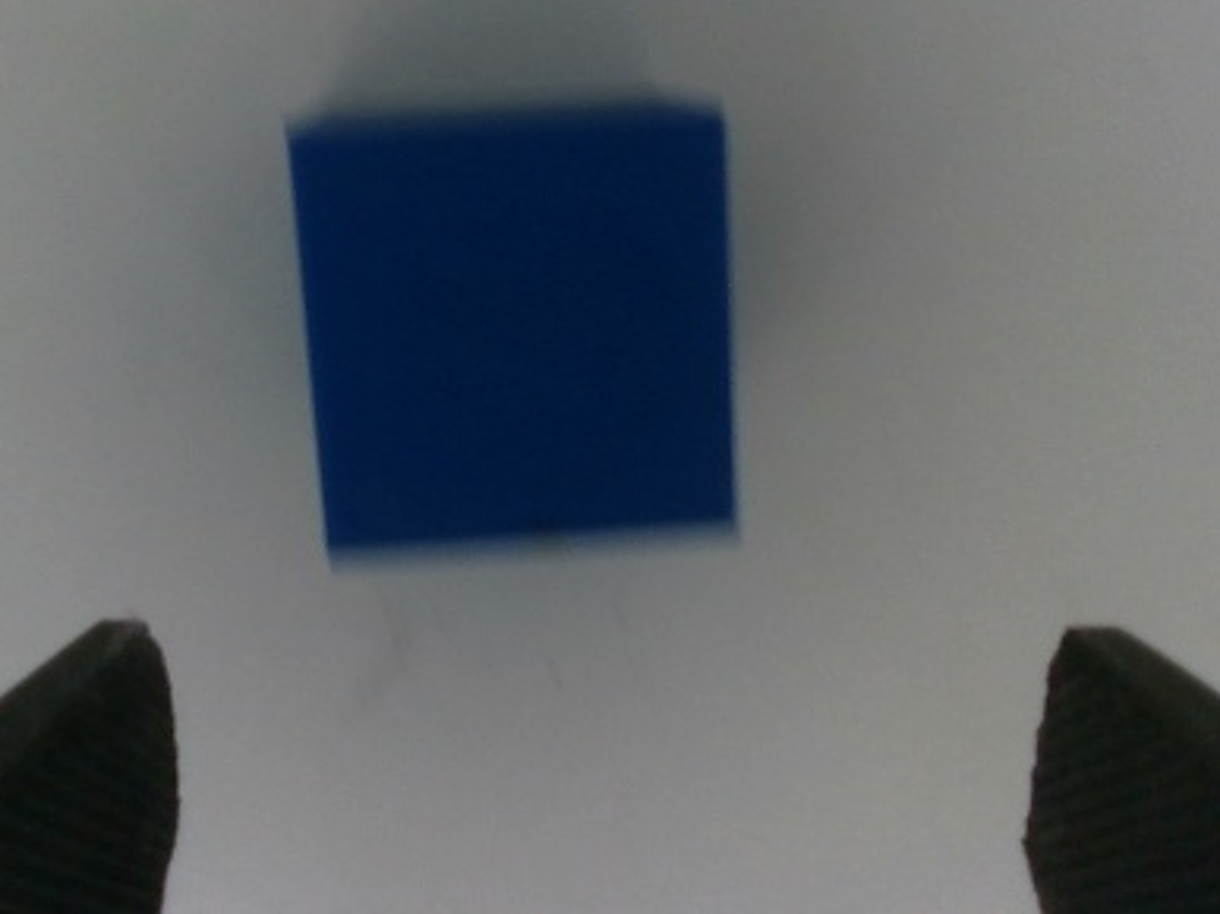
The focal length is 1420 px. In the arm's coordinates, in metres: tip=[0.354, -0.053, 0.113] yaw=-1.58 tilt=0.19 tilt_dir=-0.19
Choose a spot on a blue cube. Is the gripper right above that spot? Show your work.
Blue cube: pixel (509, 231)
Where the gripper would land: (573, 532)
Offset right in the picture: about -0.008 m
Offset up in the picture: about 0.037 m
Picture right, in the arm's axes = (cos(yaw), sin(yaw)) = (cos(-1.58), sin(-1.58)) = (-0.009, -1.000)
Picture up, in the arm's axes = (-sin(yaw), cos(yaw)) = (1.000, -0.009)
Move = offset right * picture right + offset up * picture up = -0.008 * (-0.009, -1.000) + 0.037 * (1.000, -0.009) = (0.037, 0.008) m
Target = tip + move = (0.354, -0.053) + (0.037, 0.008) = (0.391, -0.045) m
Distance to move = sqrt(0.037^2 + 0.008^2) = 0.038 m
Lined up (within 0.02 m)? 0.038 >= 0.02, so no
